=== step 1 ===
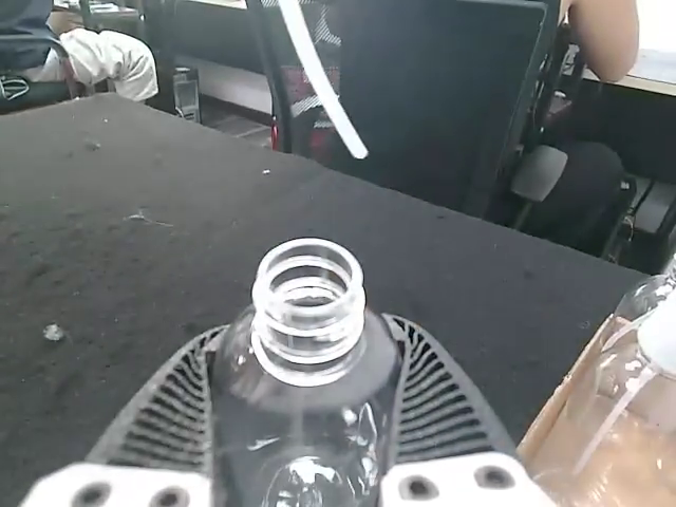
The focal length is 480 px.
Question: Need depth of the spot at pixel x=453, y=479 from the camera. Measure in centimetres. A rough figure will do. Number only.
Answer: 8

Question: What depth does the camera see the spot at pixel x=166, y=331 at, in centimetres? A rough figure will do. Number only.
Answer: 30

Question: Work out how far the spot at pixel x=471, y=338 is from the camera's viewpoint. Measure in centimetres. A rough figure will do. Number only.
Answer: 30

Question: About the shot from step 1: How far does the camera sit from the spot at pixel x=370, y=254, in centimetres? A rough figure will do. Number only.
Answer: 37

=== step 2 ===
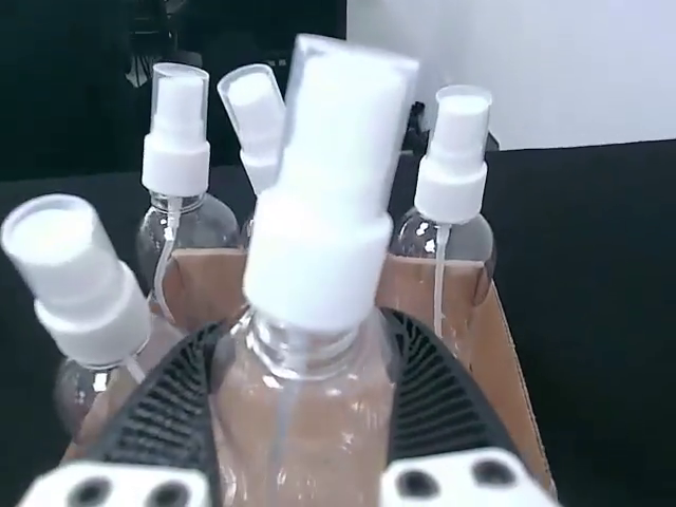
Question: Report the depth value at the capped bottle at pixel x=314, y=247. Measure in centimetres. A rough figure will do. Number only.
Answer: 8

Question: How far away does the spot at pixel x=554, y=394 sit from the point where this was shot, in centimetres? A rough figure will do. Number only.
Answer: 24

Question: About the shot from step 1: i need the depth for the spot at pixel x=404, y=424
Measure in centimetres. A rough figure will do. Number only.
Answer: 9

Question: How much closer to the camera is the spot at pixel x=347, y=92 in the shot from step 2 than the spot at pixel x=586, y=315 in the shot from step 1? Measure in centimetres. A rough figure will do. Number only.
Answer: 25

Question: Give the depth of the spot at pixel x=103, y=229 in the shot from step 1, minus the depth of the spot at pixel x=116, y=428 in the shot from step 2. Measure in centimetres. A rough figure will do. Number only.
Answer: 30

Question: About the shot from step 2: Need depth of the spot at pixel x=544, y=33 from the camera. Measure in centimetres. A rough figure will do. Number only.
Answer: 72

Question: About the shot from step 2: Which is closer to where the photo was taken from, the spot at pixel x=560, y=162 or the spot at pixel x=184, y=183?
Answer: spot at pixel x=184, y=183

